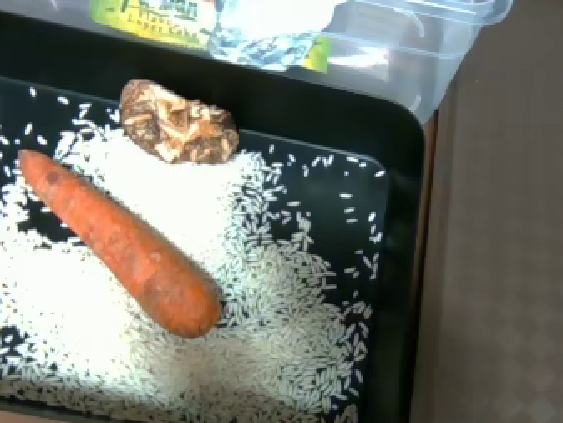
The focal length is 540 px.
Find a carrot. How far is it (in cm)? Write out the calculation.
Position in the image: (166, 281)
Edges: (99, 257), (138, 218)
Size in the image = sqrt((138 - 99)**2 + (257 - 218)**2) = 55 px
Real size ~ 2.5 cm
Depth = focal length * real size / size in the image = 540 * 2.5 / 55 = 24.5 cm
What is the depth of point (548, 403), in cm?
27.2
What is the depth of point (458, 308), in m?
0.285
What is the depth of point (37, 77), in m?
0.296
